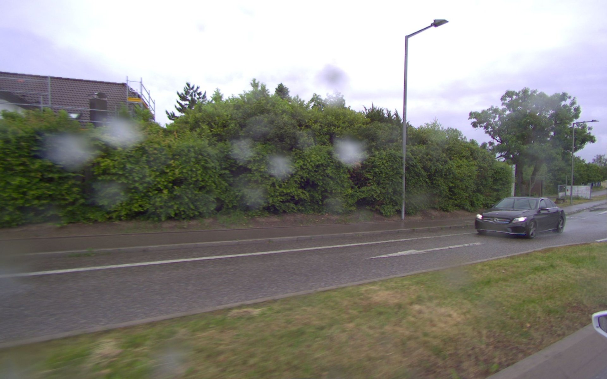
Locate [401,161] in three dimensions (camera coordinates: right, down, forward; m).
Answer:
(4.40, -1.32, 14.27)

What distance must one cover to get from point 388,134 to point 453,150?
5143 mm

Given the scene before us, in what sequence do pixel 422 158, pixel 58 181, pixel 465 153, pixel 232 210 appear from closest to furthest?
pixel 58 181 → pixel 232 210 → pixel 422 158 → pixel 465 153

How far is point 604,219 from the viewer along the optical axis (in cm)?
1741

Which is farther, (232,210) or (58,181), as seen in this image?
(232,210)

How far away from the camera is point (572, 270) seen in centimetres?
530

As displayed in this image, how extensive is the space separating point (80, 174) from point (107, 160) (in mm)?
720

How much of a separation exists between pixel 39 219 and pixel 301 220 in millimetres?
7673

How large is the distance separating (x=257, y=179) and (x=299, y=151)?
2075 mm

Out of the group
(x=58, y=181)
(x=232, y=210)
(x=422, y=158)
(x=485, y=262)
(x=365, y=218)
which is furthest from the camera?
(x=422, y=158)

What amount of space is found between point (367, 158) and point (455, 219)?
542 centimetres

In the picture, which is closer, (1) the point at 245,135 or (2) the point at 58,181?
(2) the point at 58,181

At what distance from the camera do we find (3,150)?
7.46m

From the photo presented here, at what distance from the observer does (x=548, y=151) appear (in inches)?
1181

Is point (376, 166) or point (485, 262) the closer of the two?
point (485, 262)

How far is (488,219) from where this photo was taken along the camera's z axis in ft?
39.1

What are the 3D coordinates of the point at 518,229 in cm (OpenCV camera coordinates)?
(778, 132, 1138)

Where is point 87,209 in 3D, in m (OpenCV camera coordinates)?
(-6.17, 0.48, 8.78)

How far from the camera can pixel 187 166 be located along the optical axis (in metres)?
9.69

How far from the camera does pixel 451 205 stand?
17.5 m

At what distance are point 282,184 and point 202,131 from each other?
11.8 ft

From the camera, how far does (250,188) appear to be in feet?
36.4

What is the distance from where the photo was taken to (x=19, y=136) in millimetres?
7762
